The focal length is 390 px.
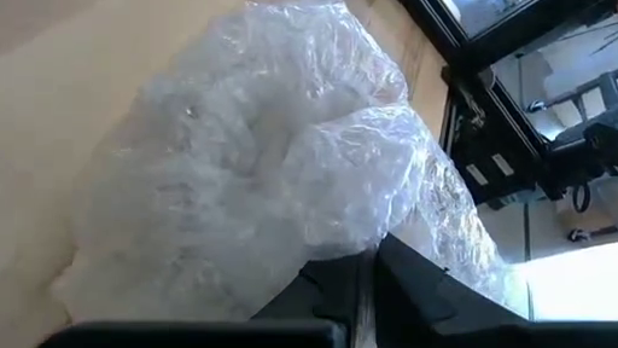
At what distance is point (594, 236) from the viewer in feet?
9.42

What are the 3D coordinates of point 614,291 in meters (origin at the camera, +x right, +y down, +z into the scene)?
(2.146, 0.825, 2.606)

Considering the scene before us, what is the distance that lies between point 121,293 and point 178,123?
0.04 metres

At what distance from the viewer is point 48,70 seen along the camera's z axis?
0.546ft

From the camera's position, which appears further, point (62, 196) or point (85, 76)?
point (85, 76)

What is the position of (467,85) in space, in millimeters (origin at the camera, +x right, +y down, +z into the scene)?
(195, -109, 469)

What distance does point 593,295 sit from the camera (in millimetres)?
2625

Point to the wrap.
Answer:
[277,162]

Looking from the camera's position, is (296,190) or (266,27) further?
(266,27)

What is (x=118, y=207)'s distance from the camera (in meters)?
0.10

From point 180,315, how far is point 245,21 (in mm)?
82

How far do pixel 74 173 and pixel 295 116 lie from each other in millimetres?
105

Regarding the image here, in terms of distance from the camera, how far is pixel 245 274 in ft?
0.29

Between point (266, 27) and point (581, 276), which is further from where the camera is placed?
point (581, 276)

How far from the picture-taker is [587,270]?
2.72 metres

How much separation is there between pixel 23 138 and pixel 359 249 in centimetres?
14.1

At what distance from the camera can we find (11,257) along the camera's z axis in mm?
138

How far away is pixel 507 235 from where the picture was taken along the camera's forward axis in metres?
2.09
